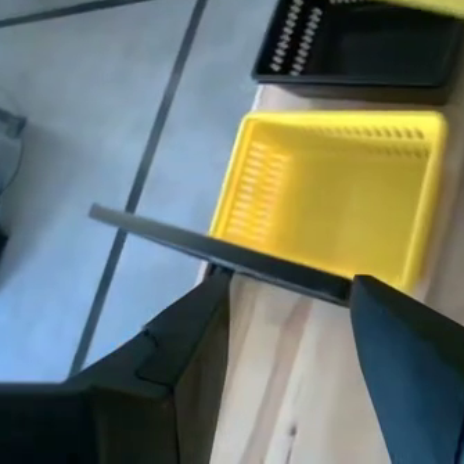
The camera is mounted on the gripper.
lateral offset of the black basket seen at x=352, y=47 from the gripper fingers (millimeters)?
right 80
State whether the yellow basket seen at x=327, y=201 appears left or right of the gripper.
right
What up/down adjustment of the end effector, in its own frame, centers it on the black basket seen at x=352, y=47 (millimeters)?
up 63
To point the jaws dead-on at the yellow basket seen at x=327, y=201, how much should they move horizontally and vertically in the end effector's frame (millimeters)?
right 48 / down 62
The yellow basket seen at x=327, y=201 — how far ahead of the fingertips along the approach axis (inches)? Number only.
10.7
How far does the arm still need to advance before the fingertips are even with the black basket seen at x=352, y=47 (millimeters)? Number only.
366
